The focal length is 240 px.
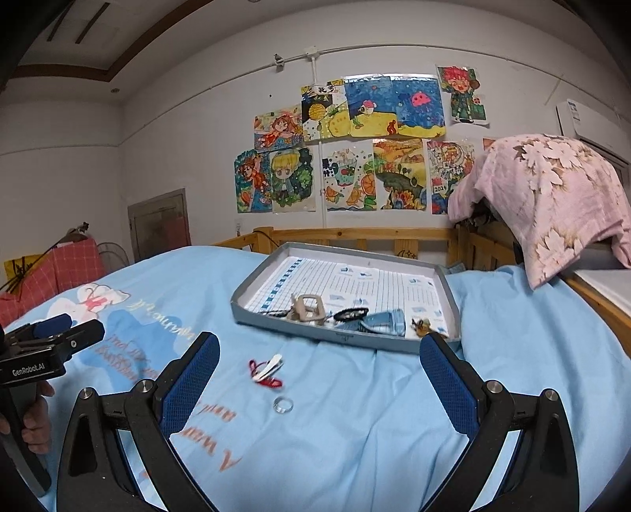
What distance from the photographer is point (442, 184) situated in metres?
1.013

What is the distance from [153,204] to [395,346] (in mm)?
2057

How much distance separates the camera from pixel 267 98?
3.742ft

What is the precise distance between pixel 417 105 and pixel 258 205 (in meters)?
1.022

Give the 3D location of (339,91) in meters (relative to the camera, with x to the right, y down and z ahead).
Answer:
(0.118, -0.913, 1.024)

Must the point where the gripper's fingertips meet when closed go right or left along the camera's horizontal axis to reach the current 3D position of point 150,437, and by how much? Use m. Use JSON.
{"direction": "left", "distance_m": 0.044}

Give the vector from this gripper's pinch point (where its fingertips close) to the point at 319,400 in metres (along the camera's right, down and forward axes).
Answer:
(0.001, 0.105, 0.099)

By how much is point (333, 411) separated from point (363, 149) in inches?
45.28

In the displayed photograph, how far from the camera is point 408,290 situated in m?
0.435

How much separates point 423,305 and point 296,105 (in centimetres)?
122.3

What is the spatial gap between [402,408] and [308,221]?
1143 mm

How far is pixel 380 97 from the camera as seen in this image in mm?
976

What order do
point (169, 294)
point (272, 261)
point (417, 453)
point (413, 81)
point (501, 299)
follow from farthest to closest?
point (413, 81) → point (272, 261) → point (169, 294) → point (501, 299) → point (417, 453)

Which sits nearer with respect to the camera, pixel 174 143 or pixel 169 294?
pixel 169 294

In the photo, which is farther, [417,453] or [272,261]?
[272,261]

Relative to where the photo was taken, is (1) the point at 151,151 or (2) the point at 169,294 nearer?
(2) the point at 169,294

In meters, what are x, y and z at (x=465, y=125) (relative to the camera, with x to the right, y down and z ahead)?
(0.736, -0.699, 0.885)

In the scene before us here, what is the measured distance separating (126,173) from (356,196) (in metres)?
2.150

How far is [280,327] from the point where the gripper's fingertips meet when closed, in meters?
0.215

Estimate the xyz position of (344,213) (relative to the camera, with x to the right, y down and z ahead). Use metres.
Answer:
(0.138, -0.269, 1.201)

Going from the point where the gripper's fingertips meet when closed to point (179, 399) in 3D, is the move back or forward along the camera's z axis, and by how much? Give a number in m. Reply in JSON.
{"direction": "back", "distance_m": 0.066}

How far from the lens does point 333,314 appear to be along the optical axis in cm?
37.8

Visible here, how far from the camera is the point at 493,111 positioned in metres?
0.801

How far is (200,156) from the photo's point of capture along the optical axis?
4.484 ft

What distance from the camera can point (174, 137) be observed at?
1397mm

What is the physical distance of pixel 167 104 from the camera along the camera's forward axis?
1348mm

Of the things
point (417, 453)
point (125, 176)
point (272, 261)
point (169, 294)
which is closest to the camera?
point (417, 453)
